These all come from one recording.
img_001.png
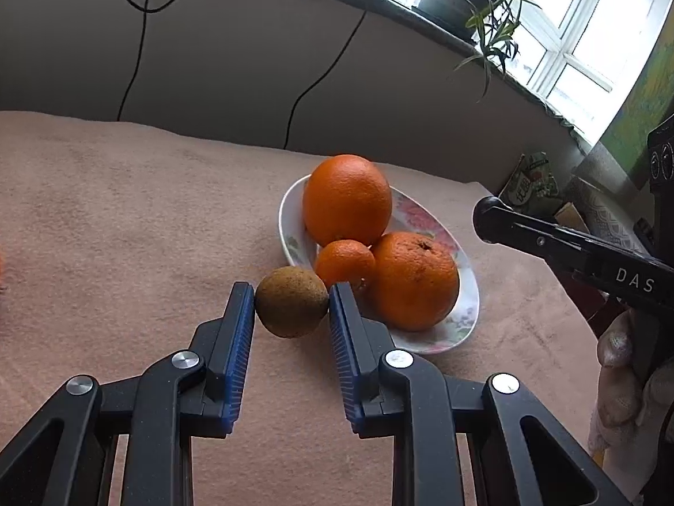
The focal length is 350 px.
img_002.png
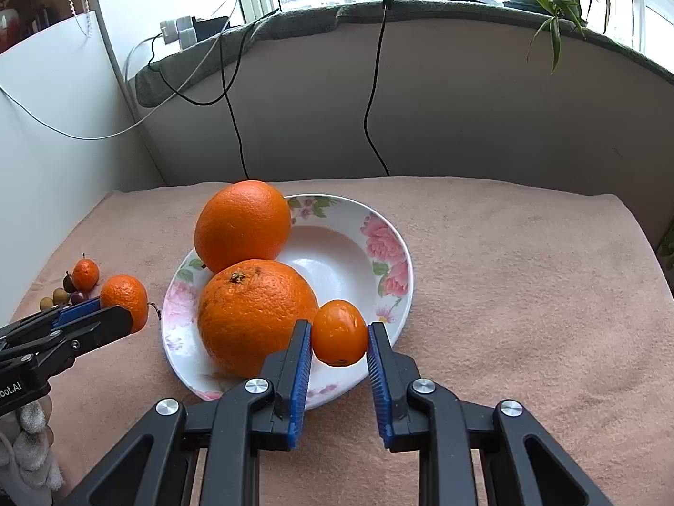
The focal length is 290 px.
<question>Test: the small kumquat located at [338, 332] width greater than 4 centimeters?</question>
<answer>No</answer>
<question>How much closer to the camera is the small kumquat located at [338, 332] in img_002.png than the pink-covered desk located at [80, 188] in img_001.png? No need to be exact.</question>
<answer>11 centimeters</answer>
